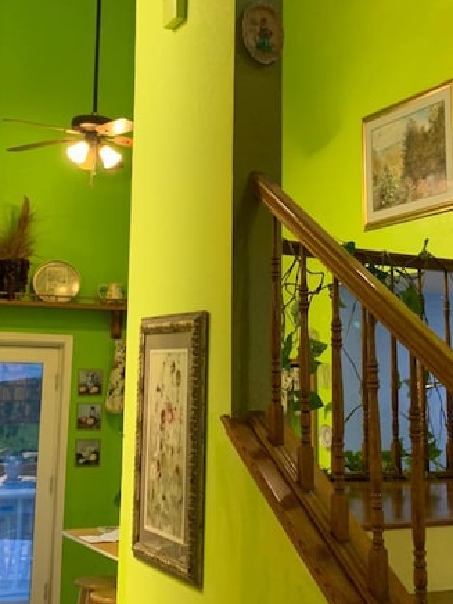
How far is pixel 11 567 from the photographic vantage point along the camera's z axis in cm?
742

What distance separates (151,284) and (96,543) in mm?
3041

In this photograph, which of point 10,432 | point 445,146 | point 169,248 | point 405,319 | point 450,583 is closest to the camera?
point 405,319

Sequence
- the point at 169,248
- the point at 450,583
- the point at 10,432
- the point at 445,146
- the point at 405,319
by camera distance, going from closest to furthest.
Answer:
1. the point at 405,319
2. the point at 450,583
3. the point at 169,248
4. the point at 445,146
5. the point at 10,432

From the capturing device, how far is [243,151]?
2993mm

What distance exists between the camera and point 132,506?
3.55 metres

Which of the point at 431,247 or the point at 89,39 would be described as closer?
the point at 431,247

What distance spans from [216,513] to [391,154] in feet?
13.7

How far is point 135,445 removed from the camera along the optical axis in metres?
3.55

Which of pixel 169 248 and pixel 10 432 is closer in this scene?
pixel 169 248

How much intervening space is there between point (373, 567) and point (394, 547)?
38 centimetres

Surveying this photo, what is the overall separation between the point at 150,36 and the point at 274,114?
0.86 m

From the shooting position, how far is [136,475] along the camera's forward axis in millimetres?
3505

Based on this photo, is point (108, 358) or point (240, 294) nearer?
point (240, 294)

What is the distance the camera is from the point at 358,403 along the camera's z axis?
229 inches

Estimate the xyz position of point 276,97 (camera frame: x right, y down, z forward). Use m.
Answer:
(0.17, -0.69, 3.06)

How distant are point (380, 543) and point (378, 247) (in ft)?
14.7

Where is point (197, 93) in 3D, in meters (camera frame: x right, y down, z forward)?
(-0.10, -0.74, 3.24)

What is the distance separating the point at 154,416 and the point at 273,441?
2.32 feet

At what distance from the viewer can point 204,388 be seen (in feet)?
10.1

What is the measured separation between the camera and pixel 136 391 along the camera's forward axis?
357 cm

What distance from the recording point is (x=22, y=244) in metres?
7.45

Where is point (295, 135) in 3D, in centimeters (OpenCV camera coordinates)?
(59, -143, 779)
